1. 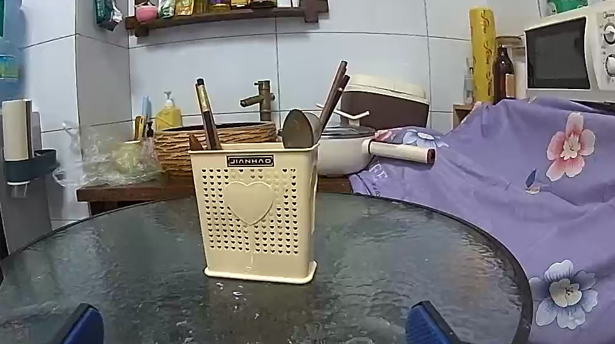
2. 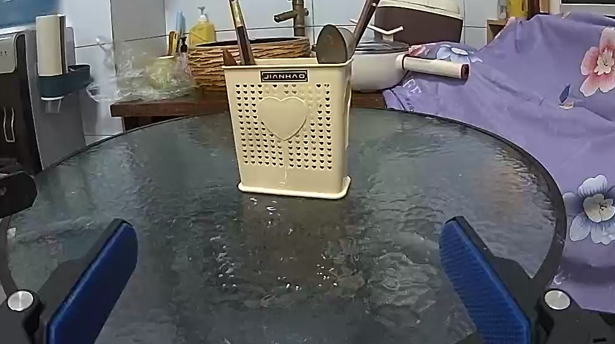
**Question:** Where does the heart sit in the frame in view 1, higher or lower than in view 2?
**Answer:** Lower.

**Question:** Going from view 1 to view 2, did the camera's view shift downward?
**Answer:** Yes.

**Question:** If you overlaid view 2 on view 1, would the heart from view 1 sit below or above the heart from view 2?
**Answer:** Below.

